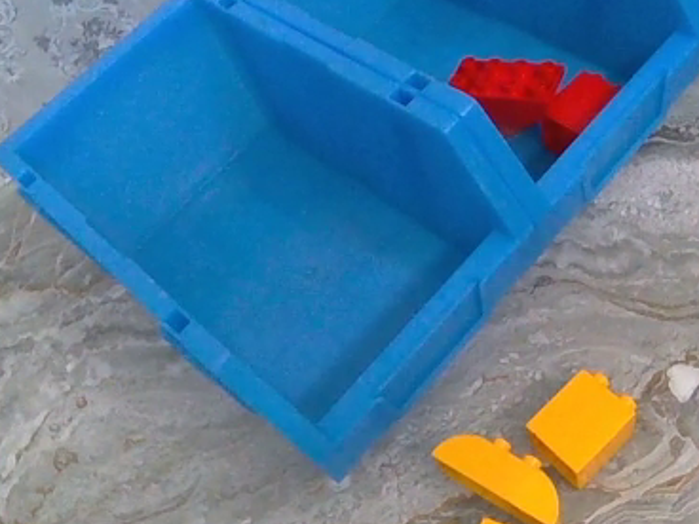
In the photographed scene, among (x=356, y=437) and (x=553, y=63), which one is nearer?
(x=356, y=437)

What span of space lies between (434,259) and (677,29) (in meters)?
0.180

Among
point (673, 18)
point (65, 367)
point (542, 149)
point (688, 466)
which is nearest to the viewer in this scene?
point (688, 466)

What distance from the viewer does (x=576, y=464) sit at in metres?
0.316

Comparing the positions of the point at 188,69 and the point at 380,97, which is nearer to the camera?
the point at 380,97

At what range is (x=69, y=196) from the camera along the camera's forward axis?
1.445 ft

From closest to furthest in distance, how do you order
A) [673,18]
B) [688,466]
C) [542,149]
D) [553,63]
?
[688,466] < [673,18] < [553,63] < [542,149]

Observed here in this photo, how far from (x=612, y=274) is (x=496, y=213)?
0.293ft

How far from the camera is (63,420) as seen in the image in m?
0.450

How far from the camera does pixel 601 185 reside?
1.277ft

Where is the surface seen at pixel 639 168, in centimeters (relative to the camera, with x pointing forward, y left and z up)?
(41.7, -16.6, 5.4)

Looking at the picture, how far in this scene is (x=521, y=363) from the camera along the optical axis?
1.247ft

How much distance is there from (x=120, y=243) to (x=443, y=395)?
0.750 ft

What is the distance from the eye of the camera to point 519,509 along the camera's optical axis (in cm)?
31.4

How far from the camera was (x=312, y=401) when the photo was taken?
1.324 feet

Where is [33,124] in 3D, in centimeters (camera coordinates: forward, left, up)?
(41.5, 16.8, 7.3)

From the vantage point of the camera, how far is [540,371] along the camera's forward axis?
37.5cm

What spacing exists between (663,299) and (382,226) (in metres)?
0.165

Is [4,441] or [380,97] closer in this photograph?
[380,97]

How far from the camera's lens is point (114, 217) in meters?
0.468

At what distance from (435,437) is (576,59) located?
254 millimetres

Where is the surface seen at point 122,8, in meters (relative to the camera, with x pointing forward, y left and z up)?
(0.558, 0.163, 0.183)

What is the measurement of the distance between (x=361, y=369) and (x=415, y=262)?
0.069 metres
